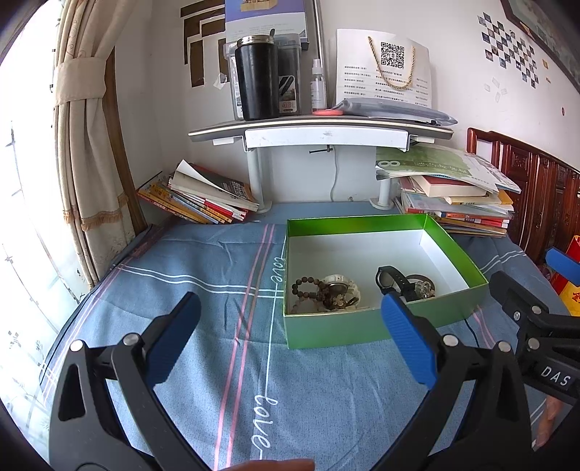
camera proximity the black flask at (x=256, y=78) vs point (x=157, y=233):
black flask at (x=256, y=78)
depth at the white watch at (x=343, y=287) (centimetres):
30
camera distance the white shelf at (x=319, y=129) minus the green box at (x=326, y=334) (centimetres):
6
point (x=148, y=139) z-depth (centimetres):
52
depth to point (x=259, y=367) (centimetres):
23
